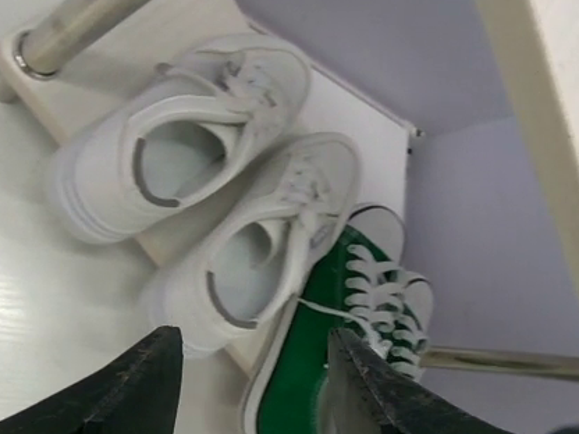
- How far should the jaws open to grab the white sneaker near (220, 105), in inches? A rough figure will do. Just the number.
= 3
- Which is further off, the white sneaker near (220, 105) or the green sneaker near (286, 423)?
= green sneaker
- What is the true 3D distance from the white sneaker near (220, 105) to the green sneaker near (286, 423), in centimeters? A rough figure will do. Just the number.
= 23
